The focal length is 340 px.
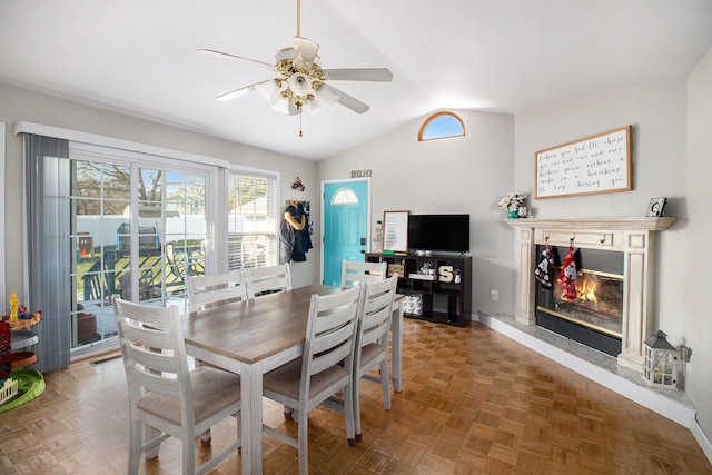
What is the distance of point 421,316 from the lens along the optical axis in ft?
14.9

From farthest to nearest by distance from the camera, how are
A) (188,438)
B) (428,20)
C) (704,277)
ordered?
1. (428,20)
2. (704,277)
3. (188,438)

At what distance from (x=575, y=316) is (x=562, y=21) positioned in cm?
261

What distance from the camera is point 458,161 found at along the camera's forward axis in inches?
181

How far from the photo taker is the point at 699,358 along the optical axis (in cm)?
213

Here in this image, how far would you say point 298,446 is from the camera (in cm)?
164

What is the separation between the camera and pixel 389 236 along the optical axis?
16.3 feet

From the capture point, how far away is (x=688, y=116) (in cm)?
245

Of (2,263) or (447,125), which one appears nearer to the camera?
(2,263)

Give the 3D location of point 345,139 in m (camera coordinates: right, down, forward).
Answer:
(-0.16, -1.47, 5.05)

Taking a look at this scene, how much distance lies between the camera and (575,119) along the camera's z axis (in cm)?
334

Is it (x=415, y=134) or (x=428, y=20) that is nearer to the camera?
(x=428, y=20)

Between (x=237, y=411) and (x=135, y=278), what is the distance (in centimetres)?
253

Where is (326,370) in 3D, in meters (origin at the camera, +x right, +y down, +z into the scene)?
(-0.17, 0.75, 1.89)

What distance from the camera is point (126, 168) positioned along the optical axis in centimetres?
341

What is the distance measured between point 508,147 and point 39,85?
15.5 ft

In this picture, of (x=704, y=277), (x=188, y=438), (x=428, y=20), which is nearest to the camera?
(x=188, y=438)

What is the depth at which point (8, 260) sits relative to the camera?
8.63ft

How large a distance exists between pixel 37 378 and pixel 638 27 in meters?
4.84

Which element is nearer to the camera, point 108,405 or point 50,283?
point 108,405

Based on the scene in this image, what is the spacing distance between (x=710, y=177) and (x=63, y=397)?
455 centimetres

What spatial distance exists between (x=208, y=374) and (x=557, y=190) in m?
3.57

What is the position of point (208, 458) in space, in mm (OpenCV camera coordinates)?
(-808, 1213, 1848)
